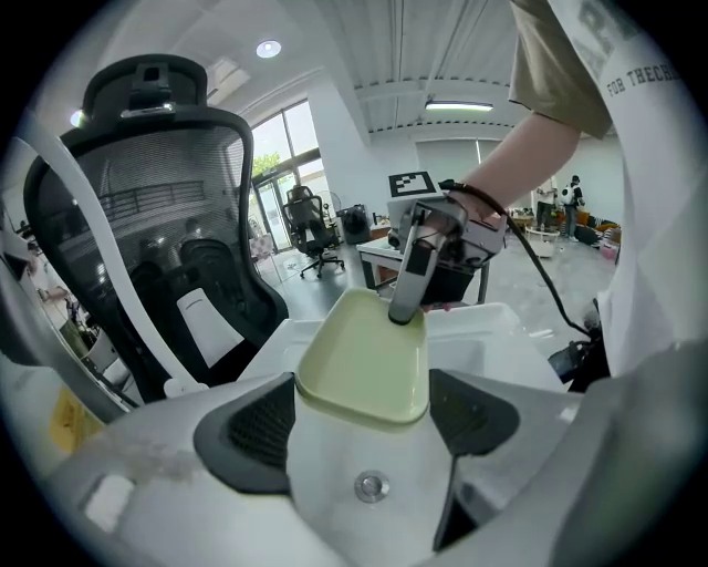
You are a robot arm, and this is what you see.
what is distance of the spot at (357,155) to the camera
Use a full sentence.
In camera coordinates, the spot at (357,155) has a depth of 338 cm.

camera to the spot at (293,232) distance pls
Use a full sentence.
From the viewpoint of this photo, the spot at (293,232) is 201 cm away.

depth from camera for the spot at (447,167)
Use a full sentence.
The spot at (447,167) lies at roughly 321 cm from the camera.

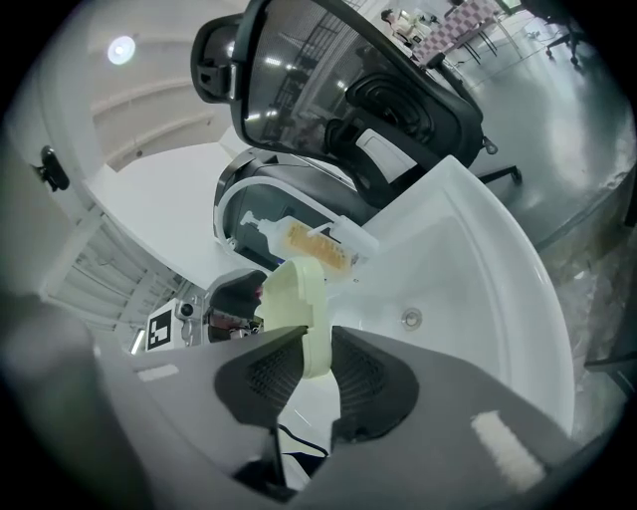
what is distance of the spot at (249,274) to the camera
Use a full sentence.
In camera coordinates, the spot at (249,274) has a depth of 19 cm.

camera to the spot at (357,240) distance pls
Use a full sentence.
From the viewpoint of this photo, the spot at (357,240) is 33 cm away.

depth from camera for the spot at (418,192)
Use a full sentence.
The spot at (418,192) lies at roughly 27 cm from the camera.

